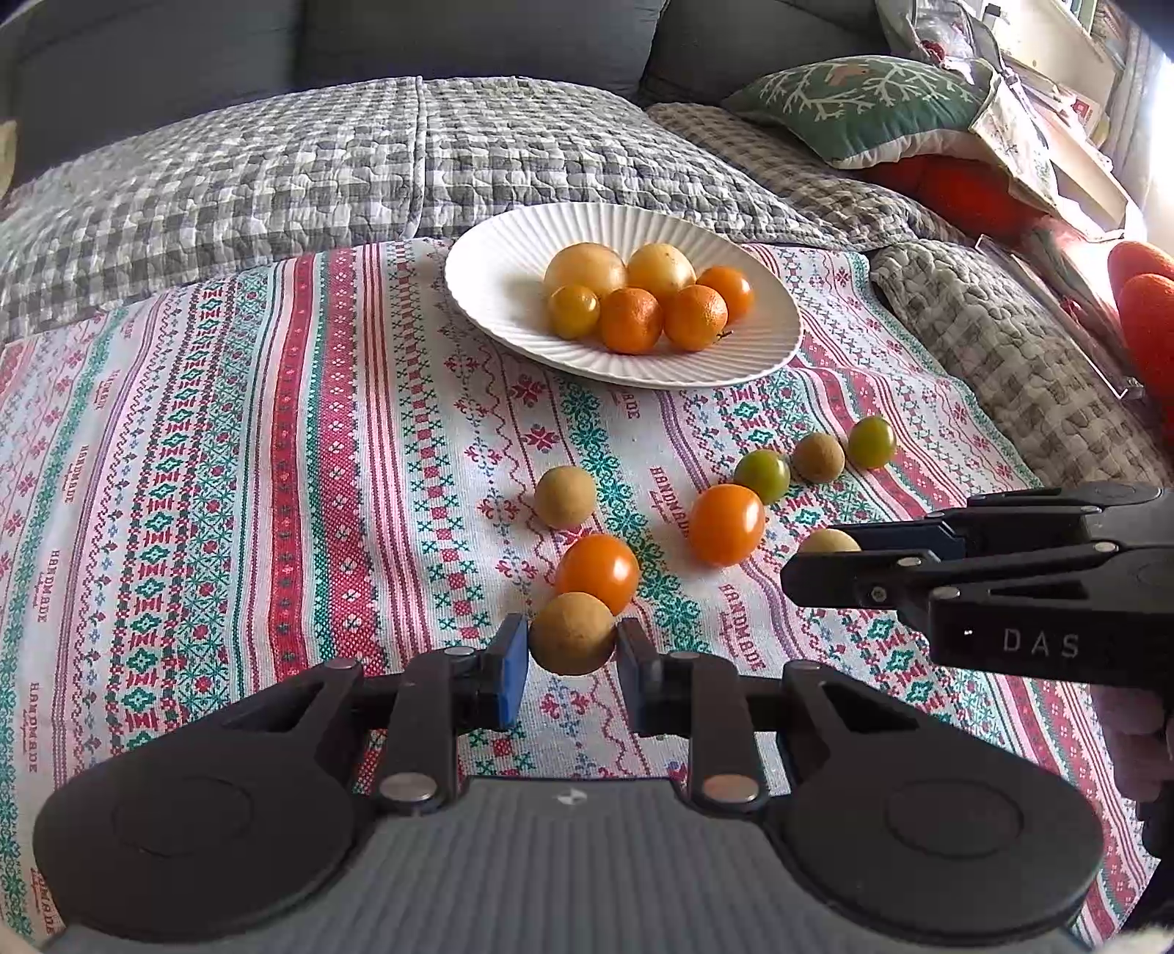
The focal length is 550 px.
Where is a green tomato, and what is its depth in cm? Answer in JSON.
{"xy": [764, 472], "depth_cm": 24.4}
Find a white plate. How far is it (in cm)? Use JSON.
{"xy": [495, 269], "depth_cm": 31.1}
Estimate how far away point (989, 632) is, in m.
0.096
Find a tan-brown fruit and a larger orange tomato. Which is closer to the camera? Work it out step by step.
Tan-brown fruit: pixel (572, 634), depth ≈ 14.2 cm
Larger orange tomato: pixel (601, 568), depth ≈ 19.6 cm
Comparison: 14.2 < 19.6
Closer: tan-brown fruit
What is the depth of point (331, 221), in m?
0.332
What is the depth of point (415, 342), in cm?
28.6
